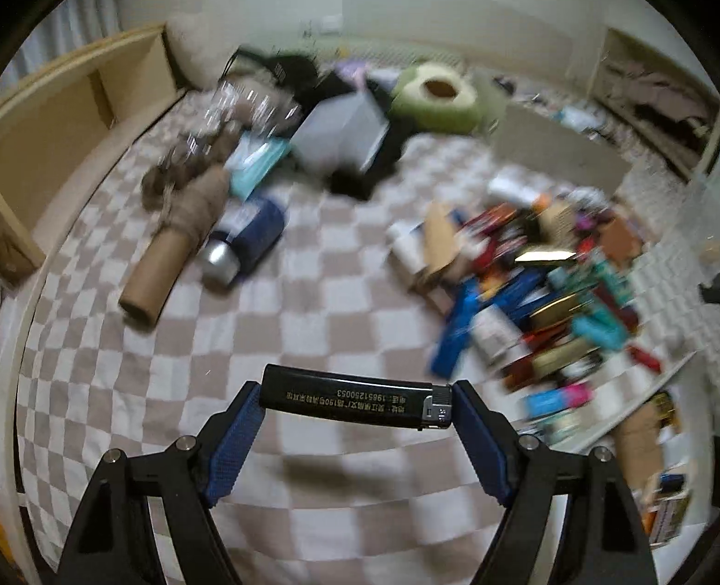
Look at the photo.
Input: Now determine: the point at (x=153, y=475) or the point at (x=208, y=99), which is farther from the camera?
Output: the point at (x=208, y=99)
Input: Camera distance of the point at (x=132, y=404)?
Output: roughly 15.7 centimeters
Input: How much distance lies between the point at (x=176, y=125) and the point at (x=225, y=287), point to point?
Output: roughly 50.4 centimeters
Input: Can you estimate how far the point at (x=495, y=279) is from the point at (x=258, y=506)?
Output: roughly 26.6 centimeters
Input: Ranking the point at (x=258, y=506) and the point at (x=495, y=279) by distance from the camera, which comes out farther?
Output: the point at (x=495, y=279)
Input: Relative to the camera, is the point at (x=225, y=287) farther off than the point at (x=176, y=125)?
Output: no
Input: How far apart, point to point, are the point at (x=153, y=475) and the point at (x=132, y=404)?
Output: roughly 16.4 centimeters
